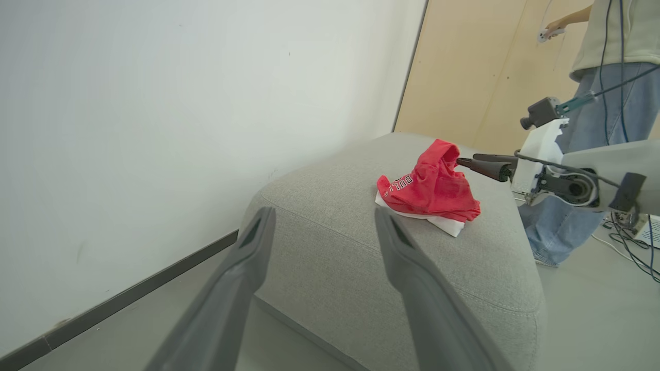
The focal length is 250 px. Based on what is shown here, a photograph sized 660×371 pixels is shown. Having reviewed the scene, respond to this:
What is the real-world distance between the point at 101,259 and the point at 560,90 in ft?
7.001

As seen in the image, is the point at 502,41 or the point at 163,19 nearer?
the point at 163,19

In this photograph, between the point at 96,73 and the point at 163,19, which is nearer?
the point at 96,73

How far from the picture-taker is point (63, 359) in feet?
1.498

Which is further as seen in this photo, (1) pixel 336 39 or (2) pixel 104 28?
(1) pixel 336 39

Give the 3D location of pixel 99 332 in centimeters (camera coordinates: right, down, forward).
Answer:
(-51.4, 30.2, 52.3)

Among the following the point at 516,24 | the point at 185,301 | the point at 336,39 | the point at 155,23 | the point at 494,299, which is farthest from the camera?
the point at 516,24

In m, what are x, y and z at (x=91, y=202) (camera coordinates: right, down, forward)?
(-0.468, 0.011, 0.469)

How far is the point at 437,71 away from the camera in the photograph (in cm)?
159.3

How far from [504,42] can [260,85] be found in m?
1.508

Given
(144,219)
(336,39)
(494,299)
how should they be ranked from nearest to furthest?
(494,299)
(144,219)
(336,39)

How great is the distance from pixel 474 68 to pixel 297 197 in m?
1.605

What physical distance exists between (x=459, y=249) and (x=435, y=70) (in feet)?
5.164

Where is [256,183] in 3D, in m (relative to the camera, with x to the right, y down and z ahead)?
(-0.253, -0.047, 0.856)

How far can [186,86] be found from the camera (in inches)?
21.49

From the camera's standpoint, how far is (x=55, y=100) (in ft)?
1.231

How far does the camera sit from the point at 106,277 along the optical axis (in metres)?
0.539

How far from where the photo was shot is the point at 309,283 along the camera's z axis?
1.472 feet

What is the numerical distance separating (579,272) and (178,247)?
150.6 cm

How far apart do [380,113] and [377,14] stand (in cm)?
56.5

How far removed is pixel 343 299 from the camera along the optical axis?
1.384ft

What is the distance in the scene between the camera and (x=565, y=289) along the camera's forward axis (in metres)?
0.878

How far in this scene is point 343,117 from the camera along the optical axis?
1189 millimetres
